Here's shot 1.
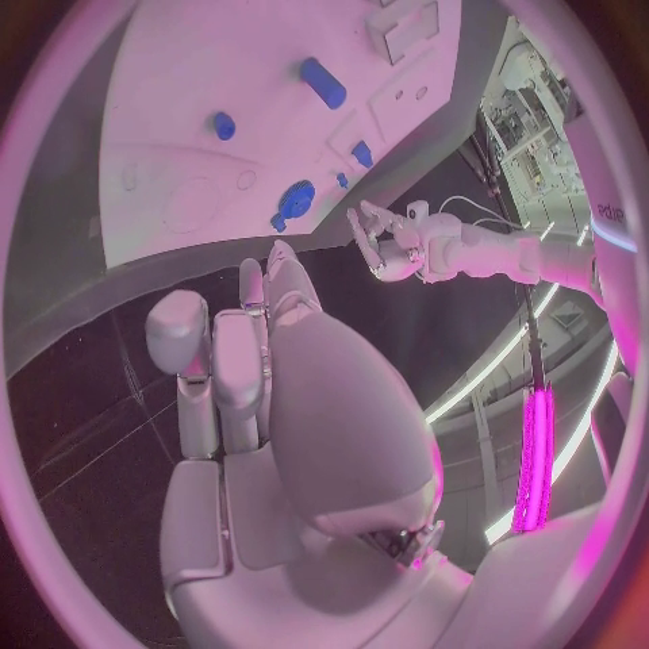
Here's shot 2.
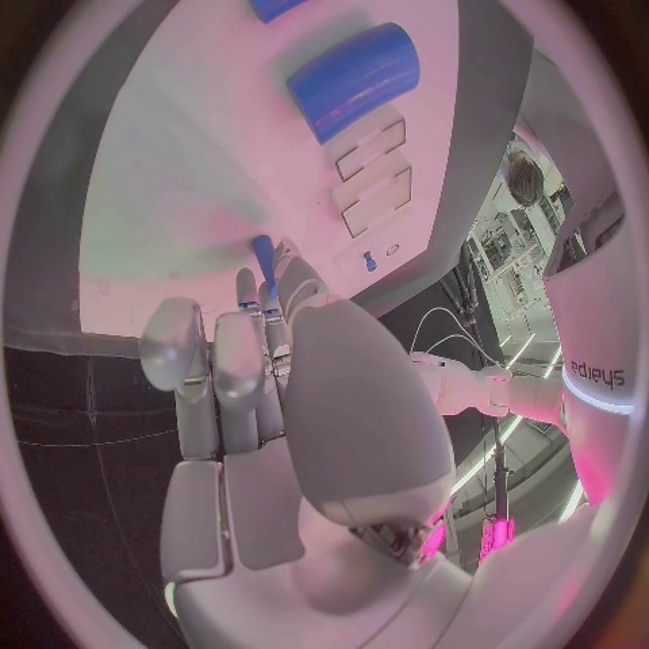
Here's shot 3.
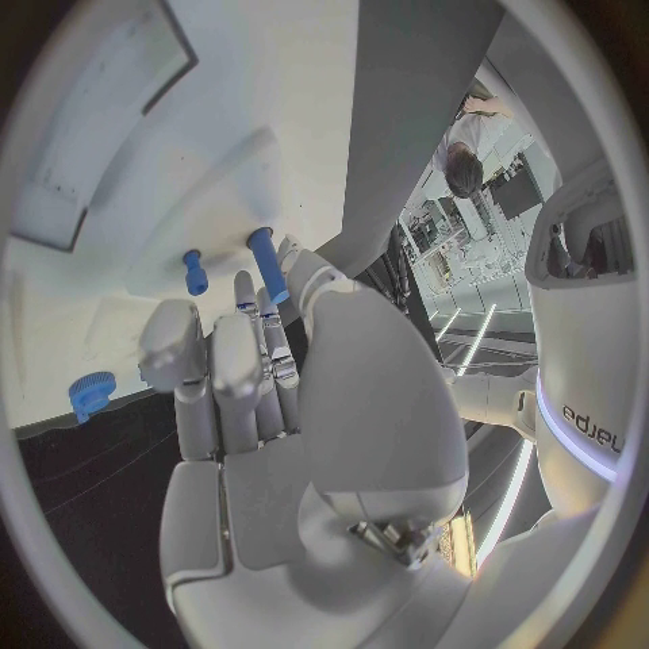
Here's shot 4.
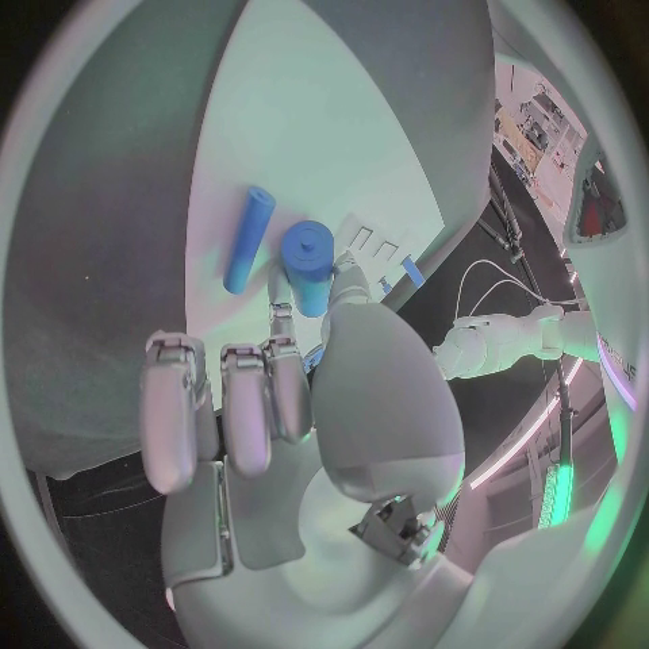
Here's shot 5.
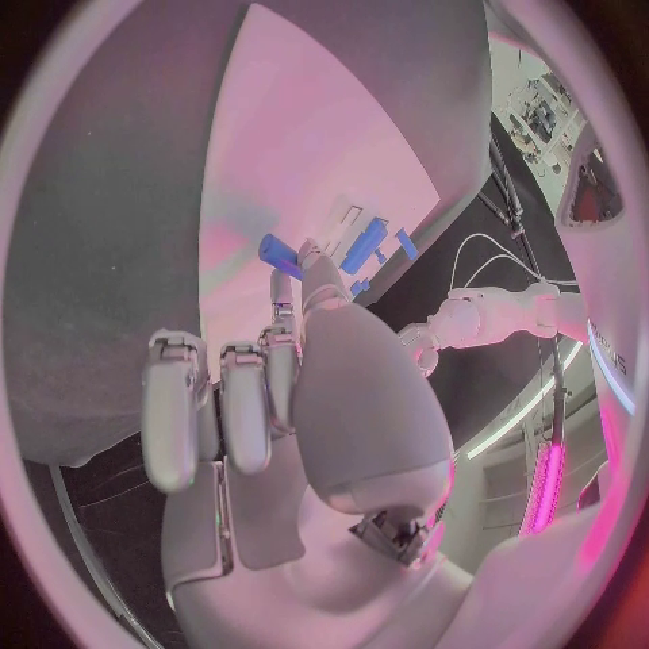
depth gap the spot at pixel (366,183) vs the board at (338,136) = 5cm
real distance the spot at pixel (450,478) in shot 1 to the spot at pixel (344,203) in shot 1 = 325cm
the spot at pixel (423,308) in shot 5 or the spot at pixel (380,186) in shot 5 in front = the spot at pixel (380,186) in shot 5
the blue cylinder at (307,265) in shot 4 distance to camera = 10cm
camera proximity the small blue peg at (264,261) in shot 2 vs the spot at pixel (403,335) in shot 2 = the small blue peg at (264,261) in shot 2
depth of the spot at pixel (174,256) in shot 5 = 9cm
